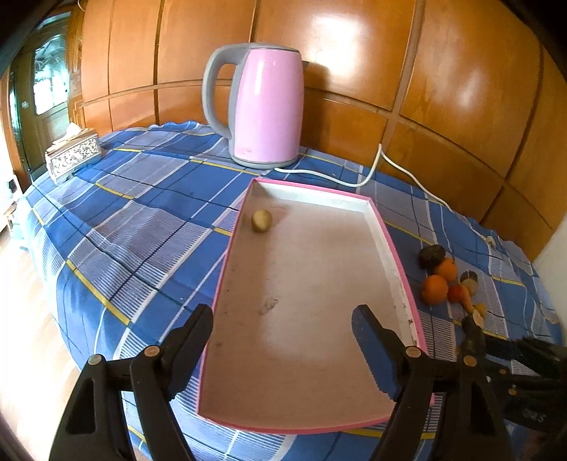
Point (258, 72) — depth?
around 271 mm
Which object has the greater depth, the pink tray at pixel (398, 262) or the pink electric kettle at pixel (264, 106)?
the pink electric kettle
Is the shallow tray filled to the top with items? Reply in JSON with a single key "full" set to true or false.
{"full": false}
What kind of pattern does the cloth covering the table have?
It has a plaid pattern of blue and white with thin dark and yellow lines.
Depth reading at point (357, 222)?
around 310 mm
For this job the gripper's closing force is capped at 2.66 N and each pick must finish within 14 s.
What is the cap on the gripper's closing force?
2.66 N
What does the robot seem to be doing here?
It seems to be moving small fruit-like items between the tabletop and the shallow tray.
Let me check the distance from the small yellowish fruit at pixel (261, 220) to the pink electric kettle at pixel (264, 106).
around 214 mm
